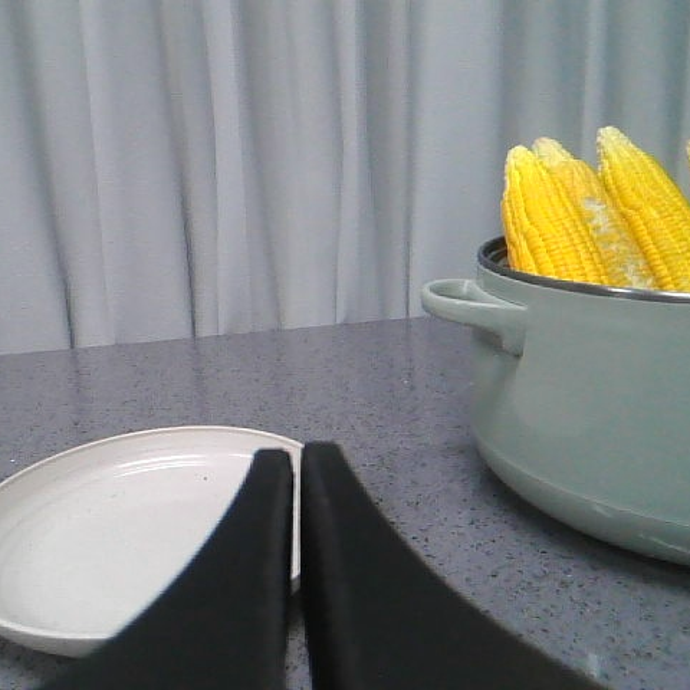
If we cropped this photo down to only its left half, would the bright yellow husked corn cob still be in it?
No.

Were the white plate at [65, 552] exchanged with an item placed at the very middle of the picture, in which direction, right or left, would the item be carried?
Left.

